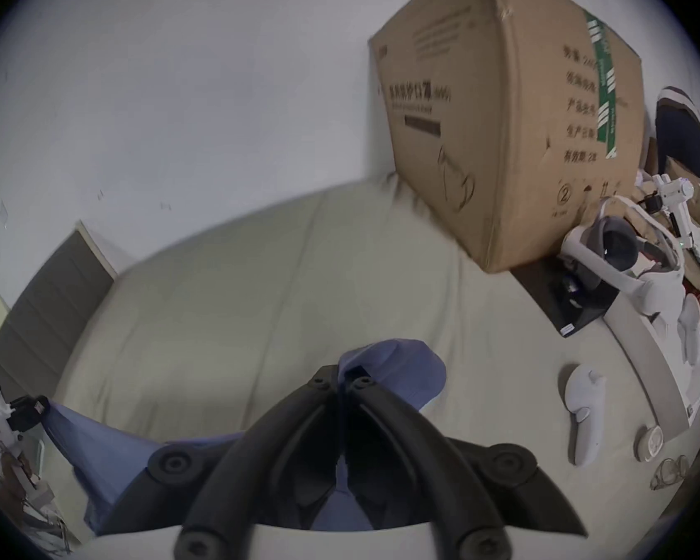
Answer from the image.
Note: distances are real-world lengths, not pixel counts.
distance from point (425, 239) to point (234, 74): 0.780 meters
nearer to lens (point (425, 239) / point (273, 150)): Point (425, 239)
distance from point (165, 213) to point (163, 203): 0.047 meters
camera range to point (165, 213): 0.760 meters
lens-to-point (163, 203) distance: 0.730 meters
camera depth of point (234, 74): 0.501 meters
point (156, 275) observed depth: 0.658 meters
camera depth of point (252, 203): 0.820 meters
